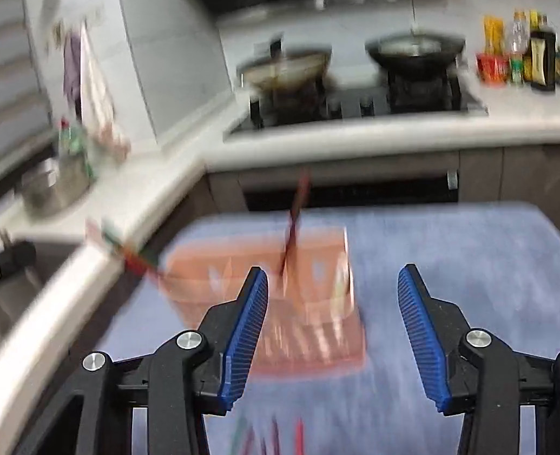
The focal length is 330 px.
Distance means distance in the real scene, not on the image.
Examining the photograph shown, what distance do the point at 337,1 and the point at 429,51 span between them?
1.497 ft

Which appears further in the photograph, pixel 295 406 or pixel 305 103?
pixel 305 103

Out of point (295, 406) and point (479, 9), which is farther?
point (479, 9)

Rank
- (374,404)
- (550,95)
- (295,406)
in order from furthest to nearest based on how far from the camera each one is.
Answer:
(550,95) → (295,406) → (374,404)

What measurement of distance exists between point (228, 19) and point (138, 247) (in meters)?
0.976

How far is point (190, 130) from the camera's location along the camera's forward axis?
105.4cm

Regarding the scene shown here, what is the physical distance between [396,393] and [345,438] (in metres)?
0.070

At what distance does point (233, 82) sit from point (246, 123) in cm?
43.0

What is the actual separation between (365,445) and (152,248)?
576mm

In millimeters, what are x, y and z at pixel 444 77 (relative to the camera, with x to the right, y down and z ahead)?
(496, -459, 863)

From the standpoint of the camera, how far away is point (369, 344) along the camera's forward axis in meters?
0.358

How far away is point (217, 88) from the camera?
4.093ft

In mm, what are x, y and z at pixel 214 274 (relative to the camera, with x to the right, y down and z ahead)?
(-73, 52, 365)

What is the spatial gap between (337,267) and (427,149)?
0.548 meters

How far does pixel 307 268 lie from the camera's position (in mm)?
336

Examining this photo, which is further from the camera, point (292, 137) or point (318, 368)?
point (292, 137)

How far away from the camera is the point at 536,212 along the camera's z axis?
44.8cm

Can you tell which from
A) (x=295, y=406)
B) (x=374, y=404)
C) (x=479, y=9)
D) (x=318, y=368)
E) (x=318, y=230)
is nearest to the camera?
(x=374, y=404)

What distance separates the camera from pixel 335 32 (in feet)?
3.638

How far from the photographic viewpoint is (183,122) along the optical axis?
1.030 meters

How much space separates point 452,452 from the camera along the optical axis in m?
0.224

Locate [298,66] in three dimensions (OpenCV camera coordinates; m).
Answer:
(0.045, -0.464, 0.895)

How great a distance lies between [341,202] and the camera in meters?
0.883
